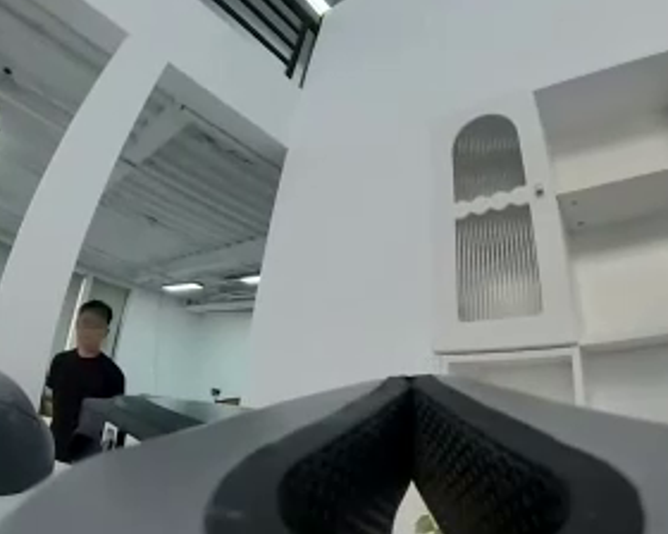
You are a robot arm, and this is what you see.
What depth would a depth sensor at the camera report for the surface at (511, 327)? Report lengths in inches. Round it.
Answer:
26 inches.
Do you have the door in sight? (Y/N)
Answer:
Y.
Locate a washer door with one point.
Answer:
I can't see the washer door here.
